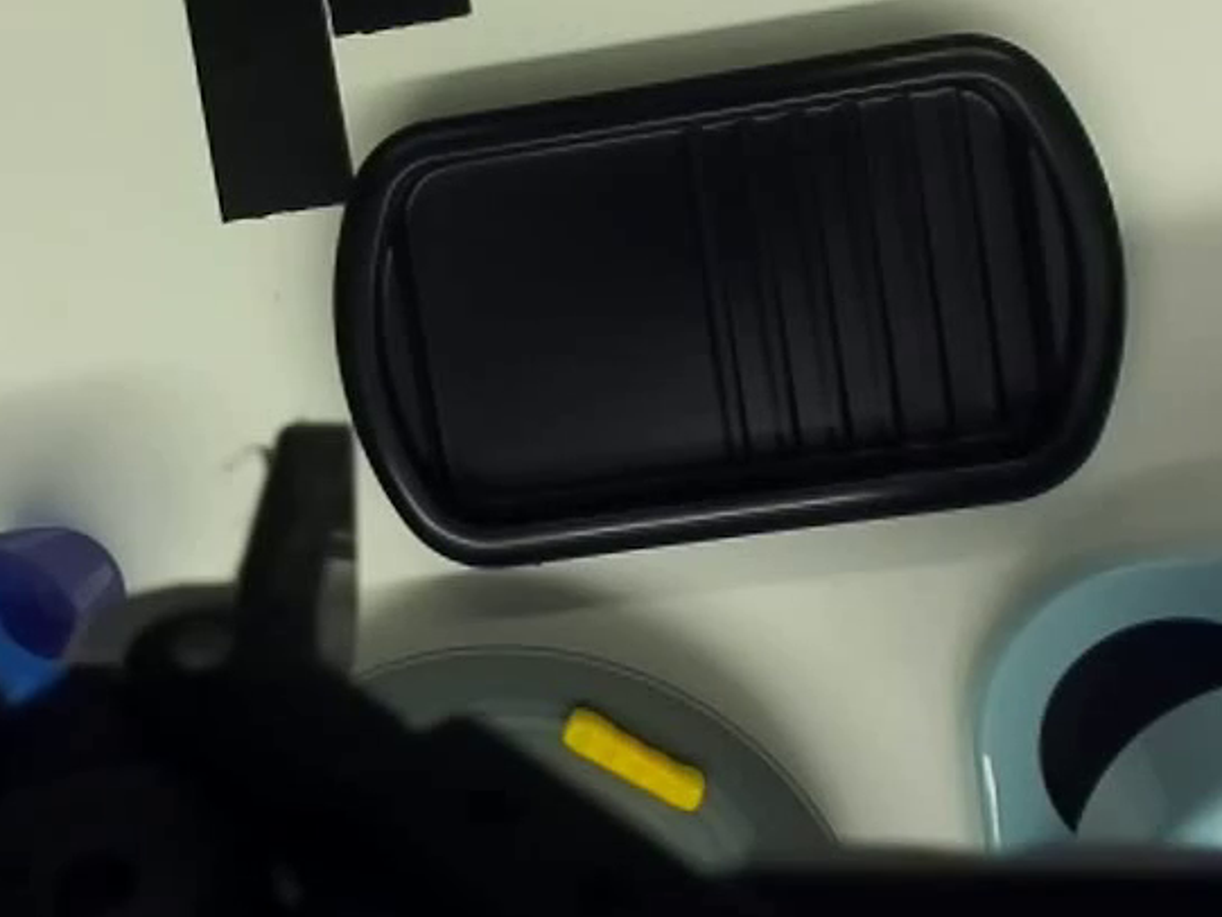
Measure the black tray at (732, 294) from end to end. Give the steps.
Physical size ≈ 26.1 cm
Opposite edges: (342, 360), (1118, 249)
Apparent size = √((1118 − 342)² + (360 − 249)²) = 784 px
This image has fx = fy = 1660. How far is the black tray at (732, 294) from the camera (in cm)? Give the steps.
Depth = focal length × physical size ÷ apparent size = 1660 × 26.1 ÷ 784 = 55.3 cm
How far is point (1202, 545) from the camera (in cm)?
55.6
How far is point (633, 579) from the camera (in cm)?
59.3
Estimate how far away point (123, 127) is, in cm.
60.2
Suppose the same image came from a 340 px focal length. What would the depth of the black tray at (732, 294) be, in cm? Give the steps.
Depth = focal length × physical size ÷ apparent size = 340 × 26.1 ÷ 784 = 11.3 cm
